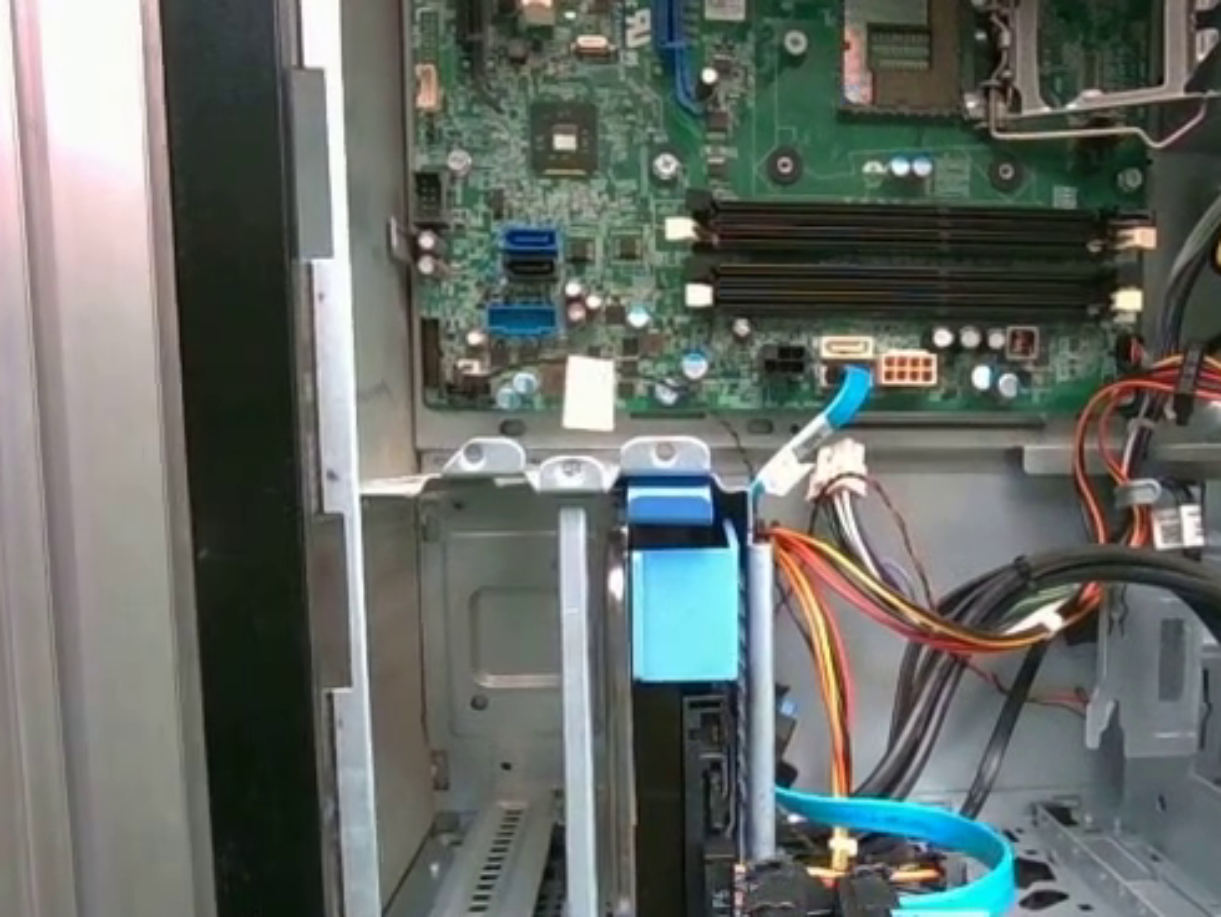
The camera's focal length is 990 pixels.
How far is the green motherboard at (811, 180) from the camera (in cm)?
32.7
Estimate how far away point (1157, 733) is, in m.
0.311
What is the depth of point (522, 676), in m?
0.347
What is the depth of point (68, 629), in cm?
33.4
